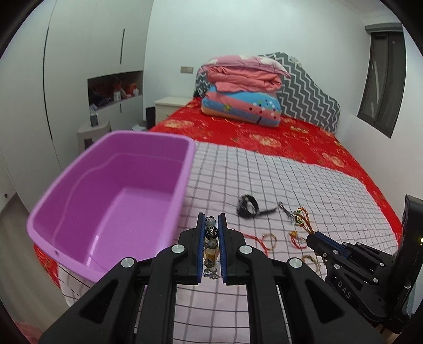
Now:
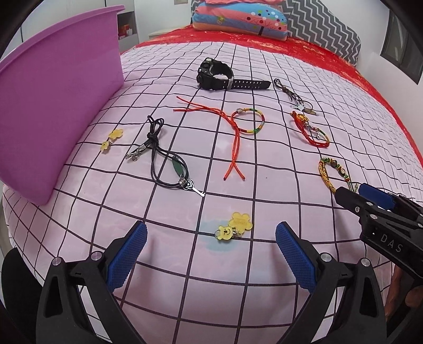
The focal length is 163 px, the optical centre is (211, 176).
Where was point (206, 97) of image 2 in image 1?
[246, 226]
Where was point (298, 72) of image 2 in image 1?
[291, 180]
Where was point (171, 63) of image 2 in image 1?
[210, 182]
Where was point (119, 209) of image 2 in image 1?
[224, 293]
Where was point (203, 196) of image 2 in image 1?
hidden
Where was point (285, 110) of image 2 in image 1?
[285, 228]
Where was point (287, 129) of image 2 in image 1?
[286, 242]
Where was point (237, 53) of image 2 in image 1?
[250, 166]
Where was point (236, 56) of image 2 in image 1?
[250, 172]
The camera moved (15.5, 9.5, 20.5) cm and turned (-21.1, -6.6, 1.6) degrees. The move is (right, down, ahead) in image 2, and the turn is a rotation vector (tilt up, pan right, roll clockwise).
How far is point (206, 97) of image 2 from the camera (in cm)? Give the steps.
Same point in image 1: (246, 226)
Lens distortion: too large to triangulate
Estimated depth: about 23.2 cm
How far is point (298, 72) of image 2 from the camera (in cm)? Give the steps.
Same point in image 1: (291, 180)
Lens distortion: too large to triangulate
Estimated depth: about 36.2 cm
